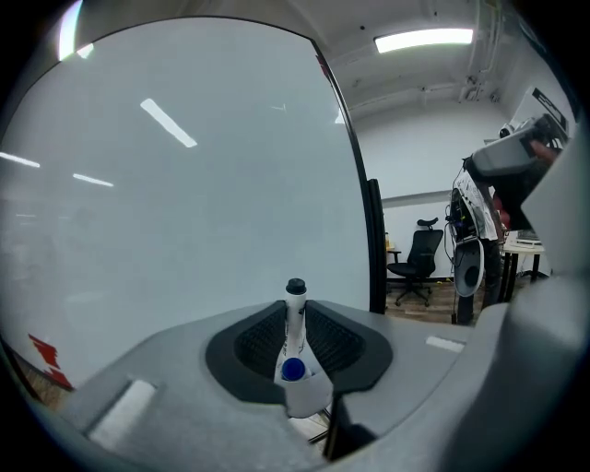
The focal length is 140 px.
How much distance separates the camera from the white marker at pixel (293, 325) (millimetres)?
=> Depth: 101mm.
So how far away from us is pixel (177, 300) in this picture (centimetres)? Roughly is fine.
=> Depth: 11cm.
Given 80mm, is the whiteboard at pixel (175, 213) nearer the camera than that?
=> No.
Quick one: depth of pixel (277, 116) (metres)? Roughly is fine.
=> Its depth is about 0.17m.
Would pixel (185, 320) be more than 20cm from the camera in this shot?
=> No.
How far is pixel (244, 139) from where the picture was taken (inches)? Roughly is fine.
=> Maybe 6in.
